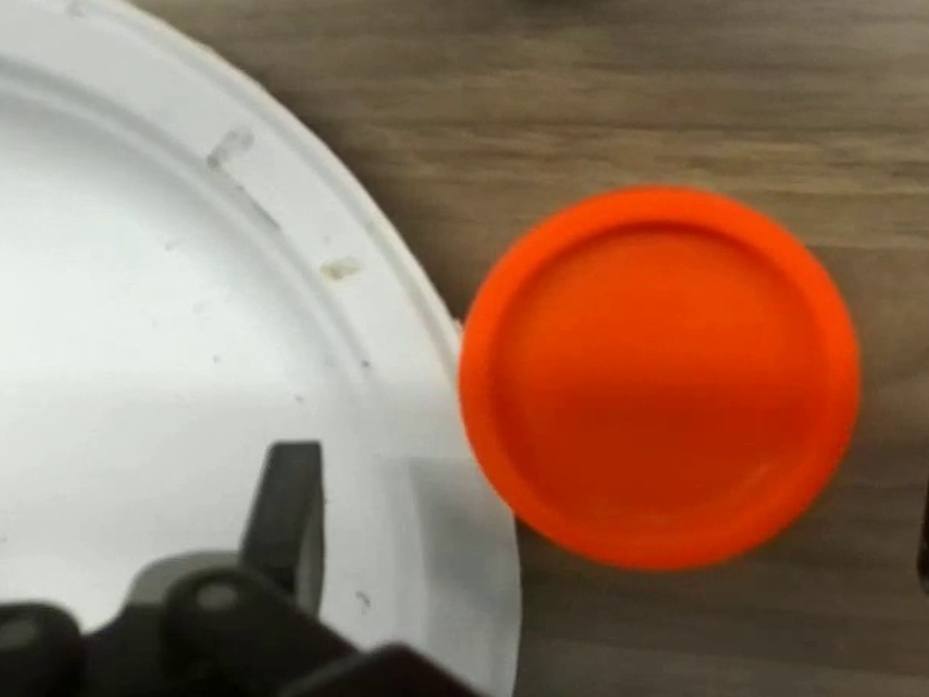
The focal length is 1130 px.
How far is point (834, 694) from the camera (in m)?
0.207
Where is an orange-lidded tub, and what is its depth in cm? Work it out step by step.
Location: (660, 376)
Endpoints: (459, 378), (860, 378)
Apparent size = 860 − 459 = 401 px
Real size ≈ 5.1 cm
Distance from the camera = focal length × real size ÷ apparent size = 1130 × 5.1 ÷ 401 = 14.4 cm
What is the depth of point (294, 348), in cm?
20.4
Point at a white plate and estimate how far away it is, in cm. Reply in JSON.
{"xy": [40, 260], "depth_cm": 20.9}
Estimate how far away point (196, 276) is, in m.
0.205
